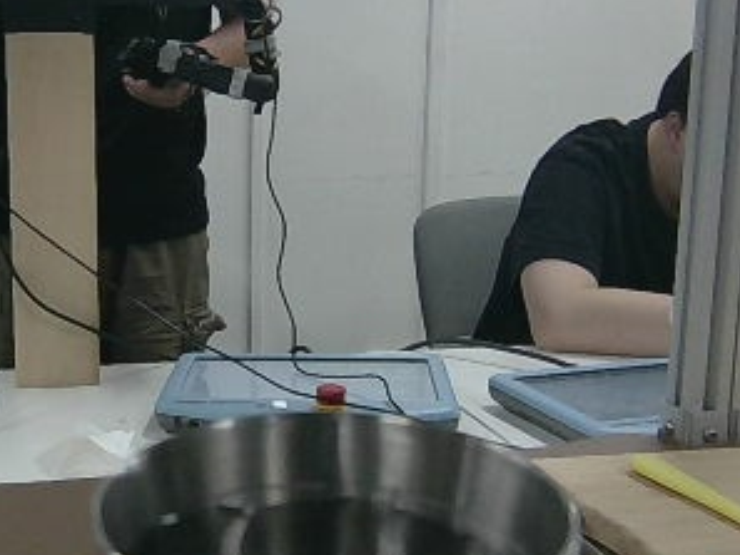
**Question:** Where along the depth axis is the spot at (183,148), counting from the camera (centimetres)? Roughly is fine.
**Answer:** 164 centimetres

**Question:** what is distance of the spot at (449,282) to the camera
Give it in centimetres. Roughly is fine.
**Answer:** 203 centimetres

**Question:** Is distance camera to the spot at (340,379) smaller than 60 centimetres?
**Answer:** no

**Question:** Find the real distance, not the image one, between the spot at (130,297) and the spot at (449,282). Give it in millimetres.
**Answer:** 629 millimetres

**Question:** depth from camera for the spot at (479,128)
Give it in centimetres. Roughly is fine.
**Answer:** 280 centimetres

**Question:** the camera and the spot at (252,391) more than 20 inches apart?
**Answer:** yes

